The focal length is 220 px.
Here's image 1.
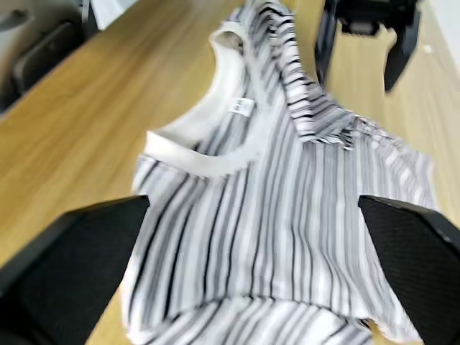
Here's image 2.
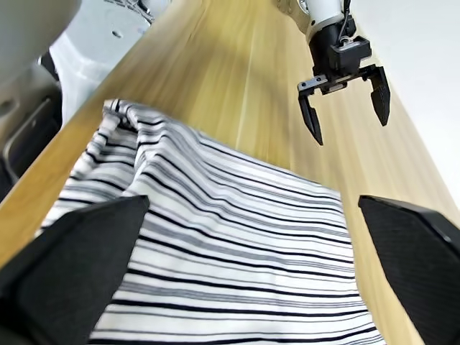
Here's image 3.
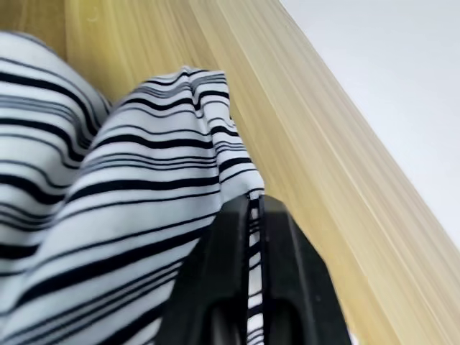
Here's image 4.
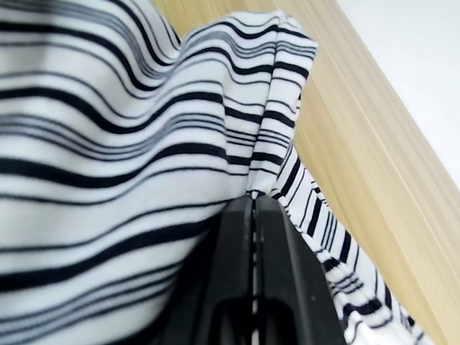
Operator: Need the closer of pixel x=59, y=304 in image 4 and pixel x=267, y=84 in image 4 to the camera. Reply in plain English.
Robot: Pixel x=59, y=304 in image 4.
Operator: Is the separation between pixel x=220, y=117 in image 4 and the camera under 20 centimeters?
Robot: yes
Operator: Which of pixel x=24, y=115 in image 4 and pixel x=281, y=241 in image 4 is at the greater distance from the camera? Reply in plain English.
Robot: Pixel x=24, y=115 in image 4 is farther.
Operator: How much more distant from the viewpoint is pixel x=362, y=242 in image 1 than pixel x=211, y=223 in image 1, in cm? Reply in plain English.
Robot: Something like 7.8 centimeters.
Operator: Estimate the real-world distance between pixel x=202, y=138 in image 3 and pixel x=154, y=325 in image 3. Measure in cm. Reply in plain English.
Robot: They're about 10.3 centimeters apart.
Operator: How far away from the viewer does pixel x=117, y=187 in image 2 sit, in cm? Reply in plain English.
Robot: Its depth is about 17.1 centimeters.
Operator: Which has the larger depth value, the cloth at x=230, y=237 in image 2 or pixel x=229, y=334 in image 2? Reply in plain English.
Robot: The cloth at x=230, y=237 in image 2, it's more distant.
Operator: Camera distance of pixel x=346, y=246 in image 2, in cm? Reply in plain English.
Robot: It's roughly 31.6 centimeters from the lens.
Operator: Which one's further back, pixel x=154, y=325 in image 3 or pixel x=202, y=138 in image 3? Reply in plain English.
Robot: Pixel x=202, y=138 in image 3 is further away.
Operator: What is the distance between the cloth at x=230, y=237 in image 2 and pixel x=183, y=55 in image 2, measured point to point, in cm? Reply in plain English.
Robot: Approximately 28.0 centimeters.
